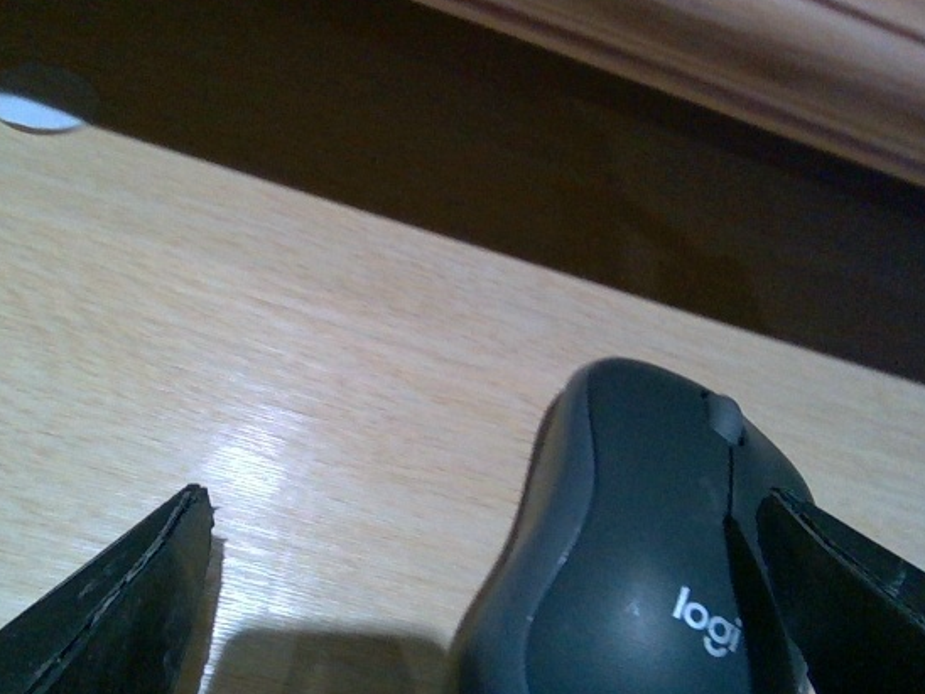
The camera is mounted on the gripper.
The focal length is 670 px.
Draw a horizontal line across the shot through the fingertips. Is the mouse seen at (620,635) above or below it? below
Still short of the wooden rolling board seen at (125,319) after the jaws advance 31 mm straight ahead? yes
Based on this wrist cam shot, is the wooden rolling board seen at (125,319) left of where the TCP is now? yes
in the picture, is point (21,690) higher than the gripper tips no
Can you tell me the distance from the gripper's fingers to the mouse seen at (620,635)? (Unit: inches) around 1.2 in
